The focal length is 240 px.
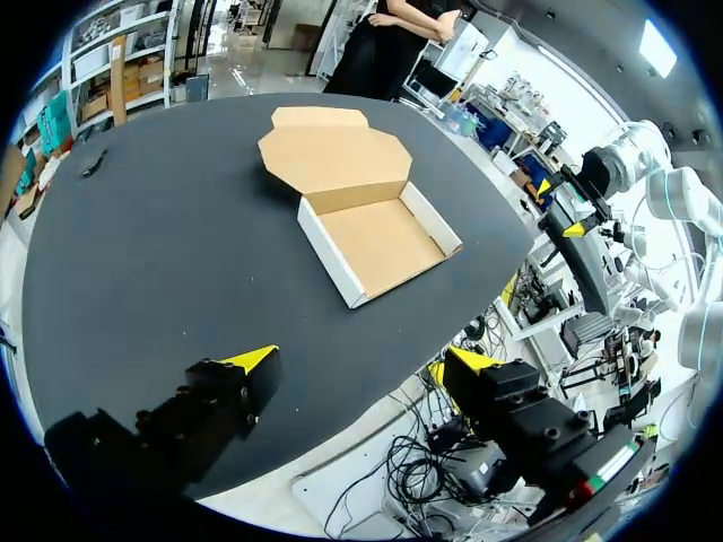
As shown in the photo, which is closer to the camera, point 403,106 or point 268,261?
point 268,261

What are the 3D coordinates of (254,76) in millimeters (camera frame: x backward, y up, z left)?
(-2114, 2440, 1401)

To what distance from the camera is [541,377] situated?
4.515 ft

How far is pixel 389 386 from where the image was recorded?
0.239 meters

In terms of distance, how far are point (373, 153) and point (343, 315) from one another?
26.2cm

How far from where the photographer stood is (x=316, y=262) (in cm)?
28.3

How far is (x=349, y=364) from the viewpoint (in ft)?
0.773

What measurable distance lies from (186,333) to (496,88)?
17.916 feet

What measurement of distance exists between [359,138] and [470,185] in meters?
0.356

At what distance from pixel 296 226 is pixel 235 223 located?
8.0cm

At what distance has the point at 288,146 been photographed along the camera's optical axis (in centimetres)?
28.9

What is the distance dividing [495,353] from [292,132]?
159.5 centimetres

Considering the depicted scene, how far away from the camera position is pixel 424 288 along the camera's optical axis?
325 mm

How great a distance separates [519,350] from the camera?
4.623ft

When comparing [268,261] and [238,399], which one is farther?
[268,261]

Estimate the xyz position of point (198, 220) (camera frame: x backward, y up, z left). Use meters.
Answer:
(-0.245, 0.056, 0.208)

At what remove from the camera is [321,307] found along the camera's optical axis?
0.842ft

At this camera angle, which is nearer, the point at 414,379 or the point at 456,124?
the point at 414,379

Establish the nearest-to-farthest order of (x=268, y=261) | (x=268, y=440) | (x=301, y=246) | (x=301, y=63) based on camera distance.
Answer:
1. (x=268, y=440)
2. (x=268, y=261)
3. (x=301, y=246)
4. (x=301, y=63)

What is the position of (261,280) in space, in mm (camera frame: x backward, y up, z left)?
(-244, -17, 111)

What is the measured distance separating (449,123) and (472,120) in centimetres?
41.5

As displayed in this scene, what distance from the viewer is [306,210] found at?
274 mm

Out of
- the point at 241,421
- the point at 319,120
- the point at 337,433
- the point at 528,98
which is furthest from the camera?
the point at 528,98
